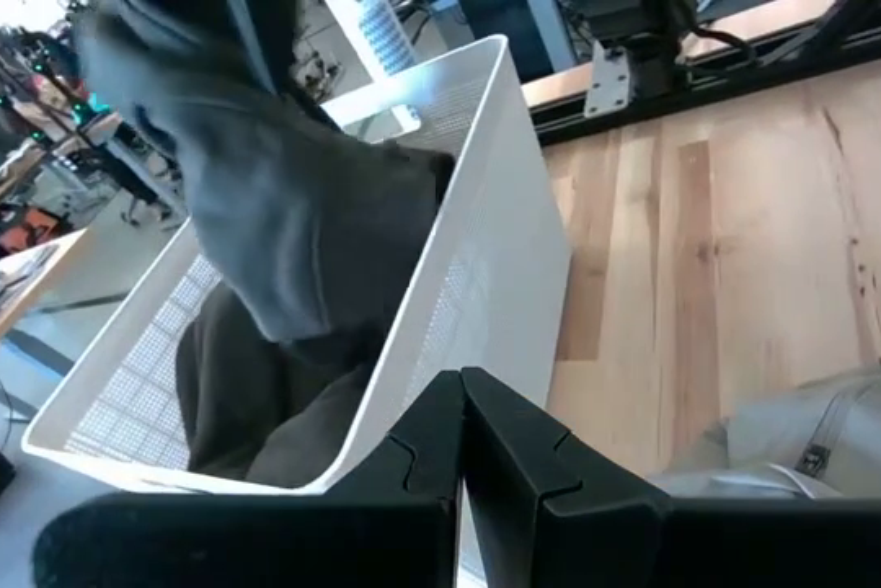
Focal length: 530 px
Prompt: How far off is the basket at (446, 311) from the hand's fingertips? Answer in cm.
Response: 18.2 centimeters

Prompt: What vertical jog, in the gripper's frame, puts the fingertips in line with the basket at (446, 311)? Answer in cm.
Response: down by 5.0 centimeters

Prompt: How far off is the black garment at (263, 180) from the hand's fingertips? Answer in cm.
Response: 21.2 centimeters

